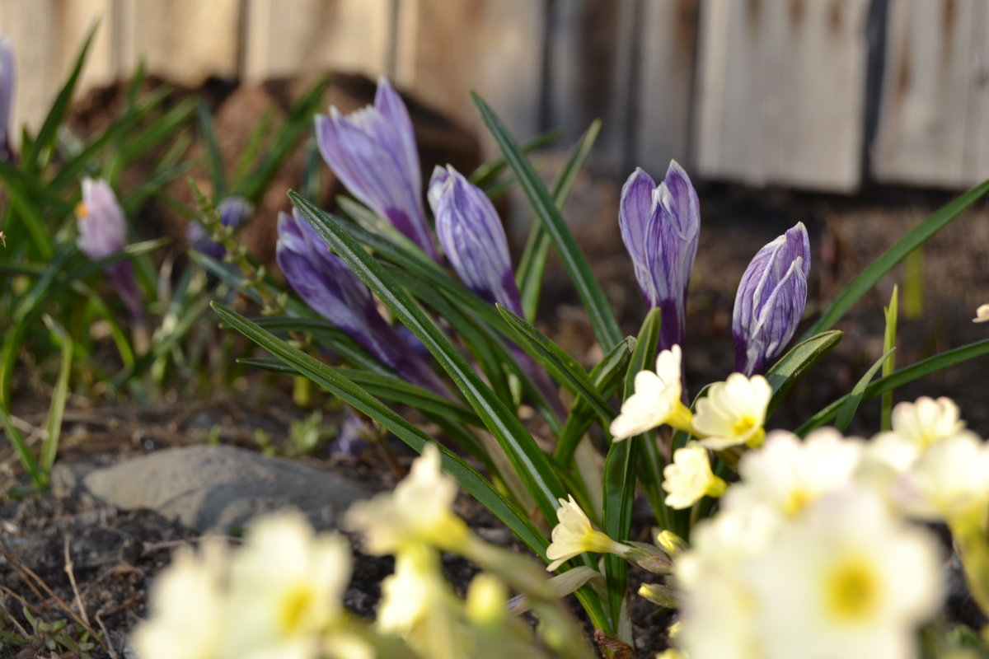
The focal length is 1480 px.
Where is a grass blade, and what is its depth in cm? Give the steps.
Location: (449, 361)
Edge pixels: (292, 192), (559, 497)
Apparent size = √((559 - 292)² + (497 - 192)²) = 405 px
True size ≈ 11.5 cm
Distance from the camera = focal length · true size / apparent size = 1480 · 11.5 / 405 = 42.0 cm
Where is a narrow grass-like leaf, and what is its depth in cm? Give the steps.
Location: (391, 424)
Edge pixels: (213, 306), (548, 543)
Apparent size = √((548 - 213)² + (543 - 306)²) = 410 px
True size ≈ 11.5 cm
Distance from the camera = focal length · true size / apparent size = 1480 · 11.5 / 410 = 41.5 cm
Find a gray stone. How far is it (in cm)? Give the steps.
Location: (216, 487)
Edge pixels: (53, 479), (370, 493)
Apparent size = √((370 - 53)² + (493 - 479)²) = 317 px
True size ≈ 11.4 cm
Distance from the camera = focal length · true size / apparent size = 1480 · 11.4 / 317 = 53.2 cm
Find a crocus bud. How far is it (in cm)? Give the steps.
Location: (662, 241)
Edge pixels: (669, 164), (669, 346)
Apparent size = 346 - 164 = 182 px
True size ≈ 5.1 cm
Distance from the camera = focal length · true size / apparent size = 1480 · 5.1 / 182 = 41.5 cm
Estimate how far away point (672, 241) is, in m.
0.411
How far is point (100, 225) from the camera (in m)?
0.612
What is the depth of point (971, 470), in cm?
29.1
